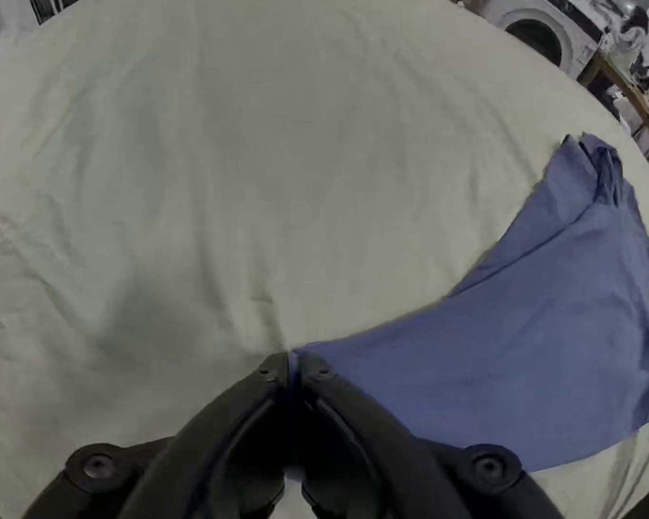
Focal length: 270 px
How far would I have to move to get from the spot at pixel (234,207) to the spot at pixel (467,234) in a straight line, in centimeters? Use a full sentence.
The distance separating the spot at pixel (234,207) and the spot at pixel (467,234) is roughly 14.5 cm.

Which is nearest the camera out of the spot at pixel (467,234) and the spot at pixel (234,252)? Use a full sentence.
For the spot at pixel (467,234) versus the spot at pixel (234,252), closer to the camera is the spot at pixel (234,252).

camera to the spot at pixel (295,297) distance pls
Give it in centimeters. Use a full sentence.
The camera sees the spot at pixel (295,297) at a depth of 12.8 cm.

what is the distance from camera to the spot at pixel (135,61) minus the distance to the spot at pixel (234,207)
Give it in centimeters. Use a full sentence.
The depth of the spot at pixel (135,61) minus the depth of the spot at pixel (234,207) comes out to 2.2 cm.

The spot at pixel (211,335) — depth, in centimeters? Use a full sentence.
The camera is separated from the spot at pixel (211,335) by 11.6 cm.

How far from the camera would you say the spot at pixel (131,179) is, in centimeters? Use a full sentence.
The distance from the camera to the spot at pixel (131,179) is 12.5 cm.

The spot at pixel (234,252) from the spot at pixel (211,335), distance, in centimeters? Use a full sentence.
In the real scene, the spot at pixel (234,252) and the spot at pixel (211,335) are separated by 4.2 cm, point to point.

